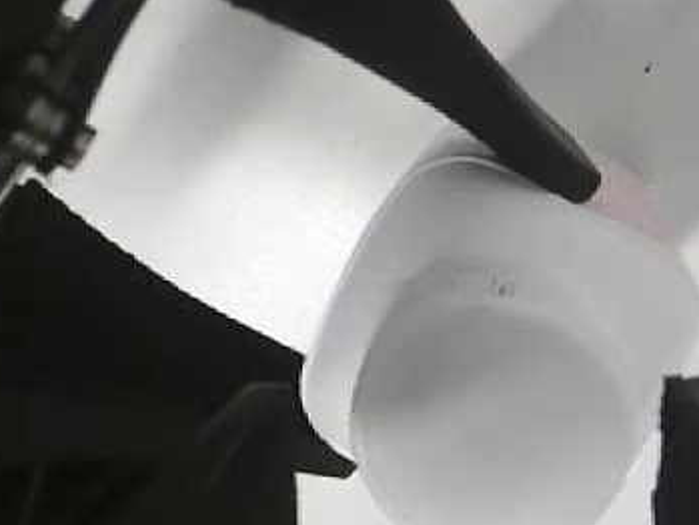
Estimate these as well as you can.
Query: From where this photo was taken, how far away is the cap at (x=493, y=427)? Give it in centimetres. No need to be exact.
Result: ~13cm
